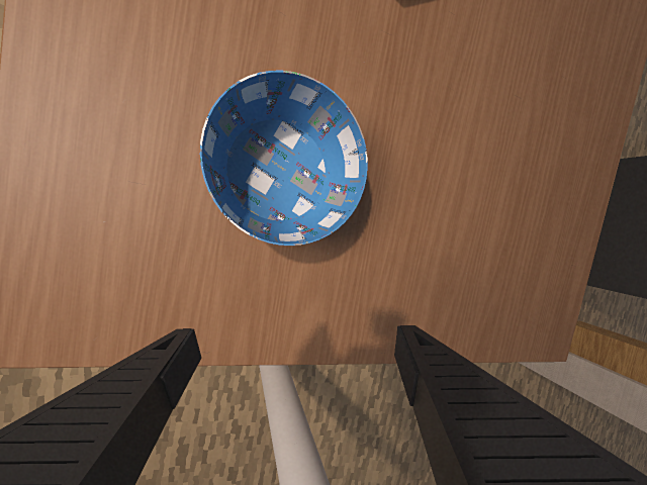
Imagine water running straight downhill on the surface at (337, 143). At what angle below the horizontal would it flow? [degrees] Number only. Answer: 73
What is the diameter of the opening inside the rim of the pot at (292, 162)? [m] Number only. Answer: 0.13
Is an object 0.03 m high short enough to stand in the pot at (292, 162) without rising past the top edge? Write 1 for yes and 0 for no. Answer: 1
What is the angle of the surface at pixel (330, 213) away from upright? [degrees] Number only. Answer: 15
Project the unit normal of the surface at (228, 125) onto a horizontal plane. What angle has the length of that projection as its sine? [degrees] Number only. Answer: 71
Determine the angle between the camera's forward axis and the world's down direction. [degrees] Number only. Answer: 20
